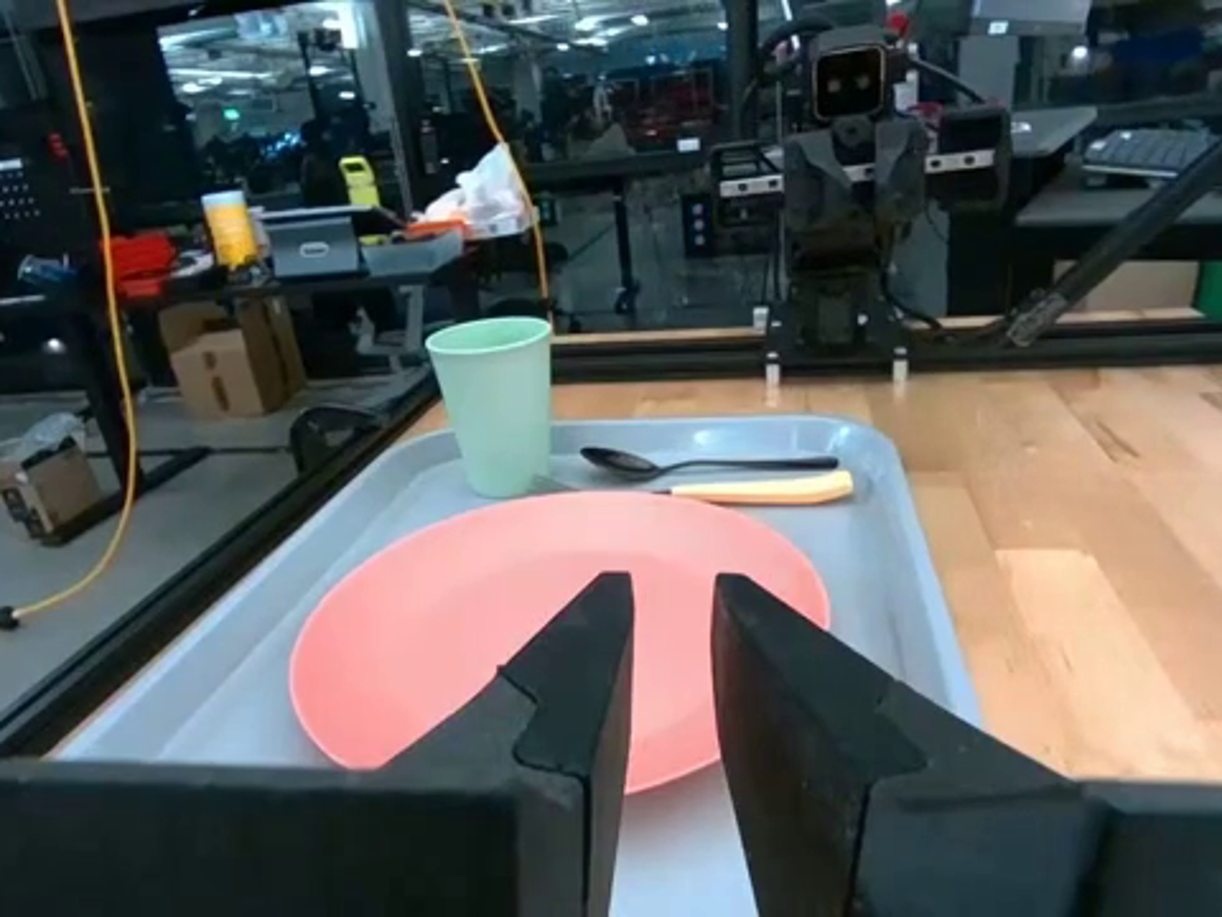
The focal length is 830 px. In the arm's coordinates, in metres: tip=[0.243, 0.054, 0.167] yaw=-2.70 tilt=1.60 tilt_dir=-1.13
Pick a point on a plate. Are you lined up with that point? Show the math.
Plate: pixel (462, 666)
Where the gripper would land, going straight down: below the picture
Gap right in the picture ≈ -0.088 m
Gap up in the picture ≈ 0.240 m
Picture right, in the arm's axes = (cos(yaw), sin(yaw)) = (cos(-2.70), sin(-2.70)) = (-0.904, -0.427)
Picture up, in the arm's axes = (-sin(yaw), cos(yaw)) = (0.427, -0.904)
Move = gap right * picture right + gap up * picture up = -0.088 * (-0.904, -0.427) + 0.240 * (0.427, -0.904) = (0.182, -0.179) m
Goal = tip + move = (0.243, 0.054) + (0.182, -0.179) = (0.425, -0.125) m
Distance to move = sqrt(0.182^2 + (-0.179)^2) = 0.255 m
Lined up (within 0.02 m)? 0.255 >= 0.02, so no
